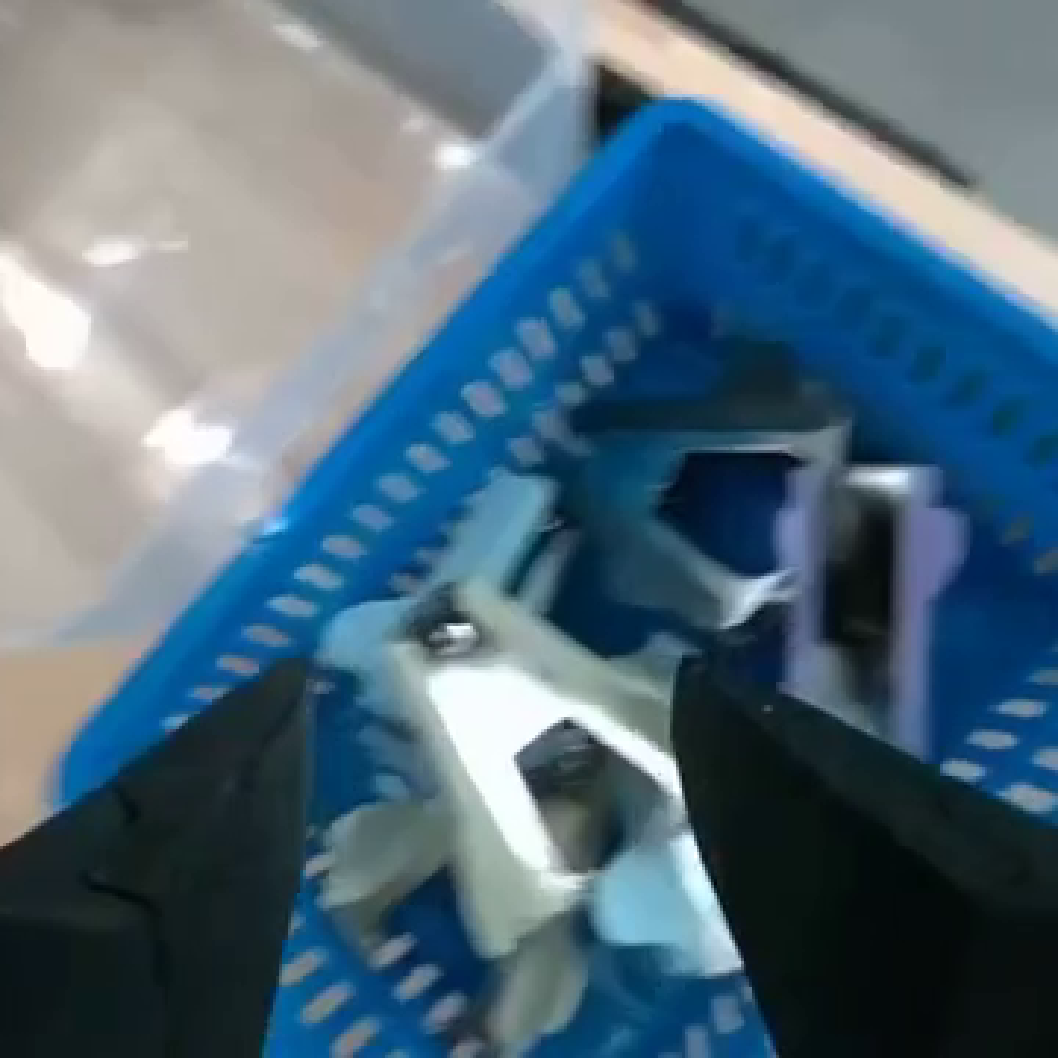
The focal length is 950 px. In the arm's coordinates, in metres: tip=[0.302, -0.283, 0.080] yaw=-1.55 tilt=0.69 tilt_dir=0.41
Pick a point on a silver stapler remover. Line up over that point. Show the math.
Silver stapler remover: pixel (495, 733)
Going straight down, the gripper lands at: (569, 718)
Gap right in the image ≈ -0.011 m
Gap up in the image ≈ -0.003 m
Image right, in the arm's axes = (cos(yaw), sin(yaw)) = (cos(-1.55), sin(-1.55)) = (0.021, -1.000)
Image up, in the arm's axes = (-sin(yaw), cos(yaw)) = (1.000, 0.021)
Move = gap right * image right + gap up * image up = -0.011 * (0.021, -1.000) + (-0.003) * (1.000, 0.021) = (-0.003, 0.011) m
Target = tip + move = (0.302, -0.283) + (-0.003, 0.011) = (0.299, -0.272) m
Distance to move = sqrt((-0.003)^2 + 0.011^2) = 0.011 m
Lined up before moving (within 0.02 m)? 0.011 < 0.02, so yes
